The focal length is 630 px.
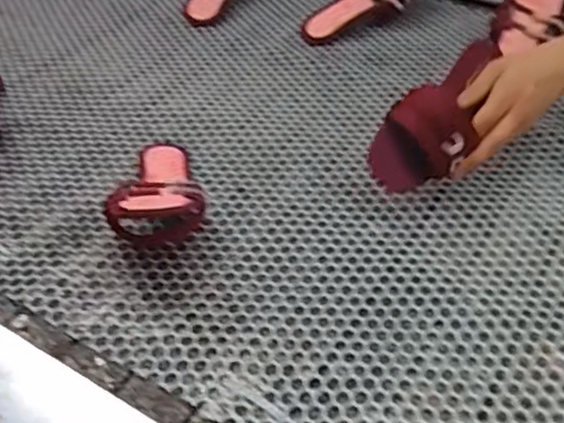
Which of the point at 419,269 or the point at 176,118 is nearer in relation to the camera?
the point at 419,269

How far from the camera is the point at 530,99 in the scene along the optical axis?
27.83 inches

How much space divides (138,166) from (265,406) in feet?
1.18

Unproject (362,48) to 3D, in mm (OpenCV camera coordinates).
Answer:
(123, -249, 960)

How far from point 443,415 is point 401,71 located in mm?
553

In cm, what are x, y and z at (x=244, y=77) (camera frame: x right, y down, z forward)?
(-5.6, -20.1, 94.4)

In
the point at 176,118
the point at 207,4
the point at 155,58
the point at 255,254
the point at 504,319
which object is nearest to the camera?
the point at 504,319

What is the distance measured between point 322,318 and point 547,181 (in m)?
0.34

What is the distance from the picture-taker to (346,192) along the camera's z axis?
0.73 meters

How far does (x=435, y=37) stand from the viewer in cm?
95.6

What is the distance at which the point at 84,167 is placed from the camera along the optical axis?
788 millimetres

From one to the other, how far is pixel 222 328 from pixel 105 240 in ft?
0.59

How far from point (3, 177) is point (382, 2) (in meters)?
0.63

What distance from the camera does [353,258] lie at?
2.160 ft

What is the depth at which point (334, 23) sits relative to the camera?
1.01 m

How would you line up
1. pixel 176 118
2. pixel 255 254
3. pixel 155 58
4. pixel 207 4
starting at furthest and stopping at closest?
pixel 207 4 > pixel 155 58 > pixel 176 118 > pixel 255 254

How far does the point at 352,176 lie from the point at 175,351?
30.8cm

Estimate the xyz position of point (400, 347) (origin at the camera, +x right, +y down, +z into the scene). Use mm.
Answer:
(108, 123, 577)

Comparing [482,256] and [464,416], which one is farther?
[482,256]

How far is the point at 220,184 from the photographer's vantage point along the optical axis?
754 mm

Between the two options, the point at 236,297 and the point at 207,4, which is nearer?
the point at 236,297

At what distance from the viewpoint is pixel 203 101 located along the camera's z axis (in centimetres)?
89.1

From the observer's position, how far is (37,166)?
31.44 inches
